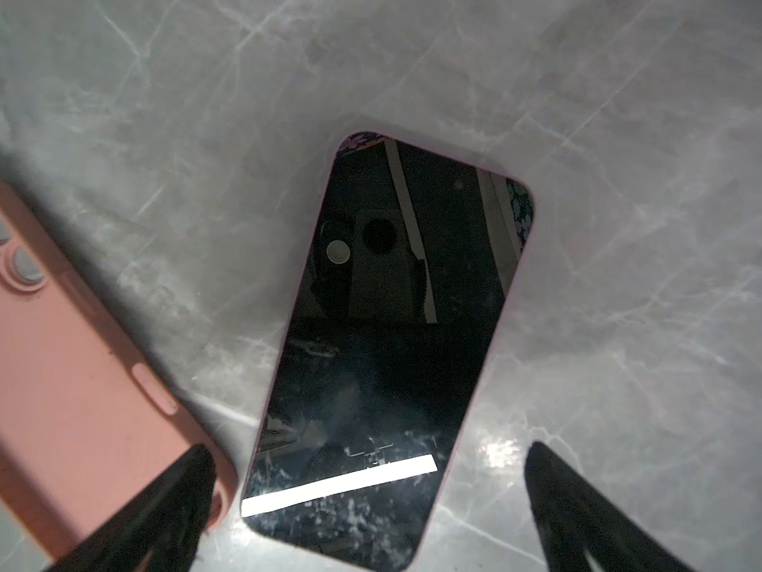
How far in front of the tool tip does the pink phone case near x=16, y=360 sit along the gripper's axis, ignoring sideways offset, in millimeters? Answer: 37 millimeters
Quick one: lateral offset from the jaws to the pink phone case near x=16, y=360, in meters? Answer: left: 0.134 meters
